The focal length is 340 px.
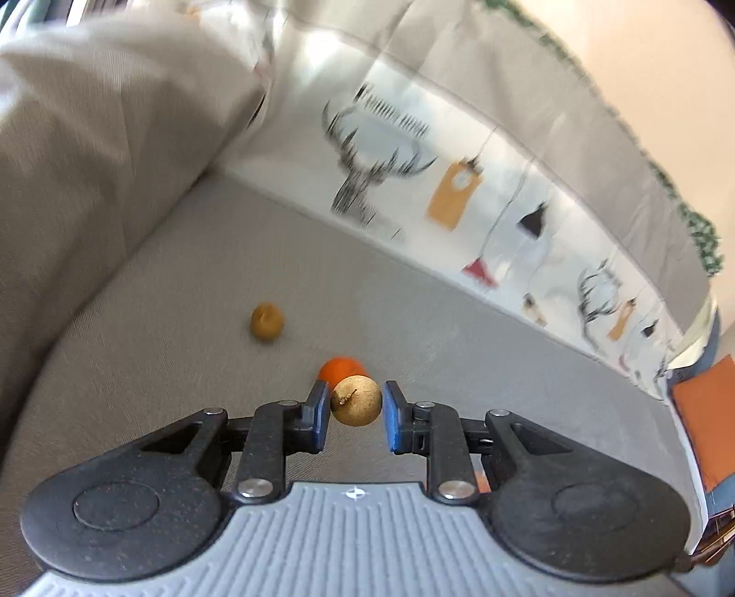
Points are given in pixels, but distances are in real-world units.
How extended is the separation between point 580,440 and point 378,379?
0.352 m

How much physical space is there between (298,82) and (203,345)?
0.396 meters

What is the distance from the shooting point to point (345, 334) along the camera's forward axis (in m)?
0.317

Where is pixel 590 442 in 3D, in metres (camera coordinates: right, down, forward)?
(0.357, 0.211, 0.408)

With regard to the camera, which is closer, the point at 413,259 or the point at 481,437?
the point at 481,437

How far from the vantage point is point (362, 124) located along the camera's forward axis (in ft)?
1.538

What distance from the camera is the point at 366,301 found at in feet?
1.203

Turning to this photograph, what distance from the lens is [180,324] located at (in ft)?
0.738

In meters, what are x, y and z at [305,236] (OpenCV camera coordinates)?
(-0.061, -0.080, 0.385)

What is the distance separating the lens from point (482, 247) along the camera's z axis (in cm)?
57.8

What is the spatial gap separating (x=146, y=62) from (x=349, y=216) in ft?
1.135

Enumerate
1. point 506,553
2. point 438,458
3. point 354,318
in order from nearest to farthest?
1. point 506,553
2. point 438,458
3. point 354,318

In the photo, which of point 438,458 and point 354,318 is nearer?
point 438,458

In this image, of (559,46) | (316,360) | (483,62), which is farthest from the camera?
(559,46)

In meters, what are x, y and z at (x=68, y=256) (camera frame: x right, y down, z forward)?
(-0.153, -0.026, 0.131)

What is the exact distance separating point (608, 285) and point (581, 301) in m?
0.090

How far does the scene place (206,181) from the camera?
13.74 inches

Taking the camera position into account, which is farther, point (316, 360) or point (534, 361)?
point (534, 361)

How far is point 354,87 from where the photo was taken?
433mm

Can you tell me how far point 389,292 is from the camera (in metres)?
0.400

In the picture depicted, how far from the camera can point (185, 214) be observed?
0.293 m

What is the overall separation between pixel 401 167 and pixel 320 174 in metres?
0.129

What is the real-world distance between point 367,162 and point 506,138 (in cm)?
24.1
